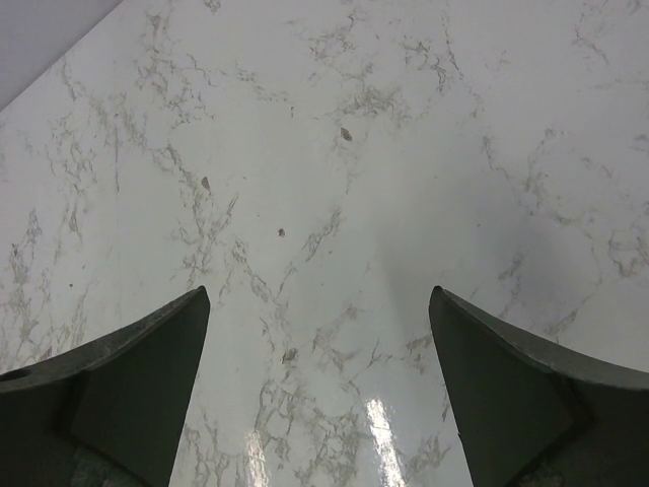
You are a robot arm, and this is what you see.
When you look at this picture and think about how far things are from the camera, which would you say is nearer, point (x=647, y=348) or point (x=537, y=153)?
point (x=647, y=348)
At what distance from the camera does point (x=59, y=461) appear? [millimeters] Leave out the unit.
67
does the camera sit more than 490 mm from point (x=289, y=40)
Nope
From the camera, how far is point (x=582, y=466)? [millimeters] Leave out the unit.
66
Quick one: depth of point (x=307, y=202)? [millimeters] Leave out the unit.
272
